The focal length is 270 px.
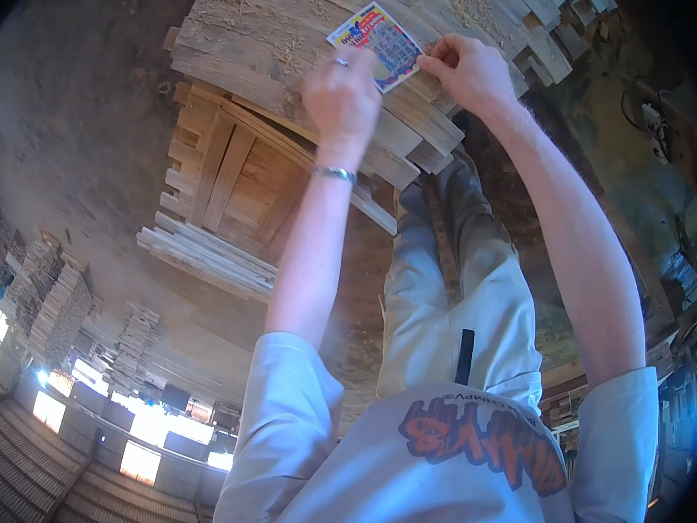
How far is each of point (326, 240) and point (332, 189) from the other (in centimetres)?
5.6

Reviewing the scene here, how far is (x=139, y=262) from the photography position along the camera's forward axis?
67.85 inches

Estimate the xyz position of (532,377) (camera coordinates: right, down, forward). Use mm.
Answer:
(319, 190, 346)

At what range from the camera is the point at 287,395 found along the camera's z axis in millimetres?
215

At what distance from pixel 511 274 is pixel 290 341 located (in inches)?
17.13

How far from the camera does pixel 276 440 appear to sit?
0.182 m

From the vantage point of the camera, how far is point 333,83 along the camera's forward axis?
23.3 centimetres

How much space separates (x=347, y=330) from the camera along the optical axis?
188.1 cm

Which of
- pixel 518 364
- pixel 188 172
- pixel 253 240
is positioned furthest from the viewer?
pixel 253 240

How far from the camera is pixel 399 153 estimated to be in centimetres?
36.3

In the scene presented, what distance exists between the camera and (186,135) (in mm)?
463

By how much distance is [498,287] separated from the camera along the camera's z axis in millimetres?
449

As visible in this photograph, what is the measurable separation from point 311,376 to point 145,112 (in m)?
1.297

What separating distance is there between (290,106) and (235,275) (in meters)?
0.453

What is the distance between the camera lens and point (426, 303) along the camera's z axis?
554 millimetres

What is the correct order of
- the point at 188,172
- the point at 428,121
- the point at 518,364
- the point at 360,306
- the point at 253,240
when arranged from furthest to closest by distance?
the point at 360,306 → the point at 253,240 → the point at 188,172 → the point at 518,364 → the point at 428,121

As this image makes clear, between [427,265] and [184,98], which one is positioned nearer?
[184,98]

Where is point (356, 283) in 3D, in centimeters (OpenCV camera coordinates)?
(4.8, 12.3, 153.0)

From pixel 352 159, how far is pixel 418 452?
11.66 inches

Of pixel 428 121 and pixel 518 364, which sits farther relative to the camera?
pixel 518 364

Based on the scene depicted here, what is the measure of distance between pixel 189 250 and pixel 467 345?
66.4cm

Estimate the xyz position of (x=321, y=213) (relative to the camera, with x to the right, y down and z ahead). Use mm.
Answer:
(-28, -51, 281)

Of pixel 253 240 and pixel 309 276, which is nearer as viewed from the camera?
pixel 309 276
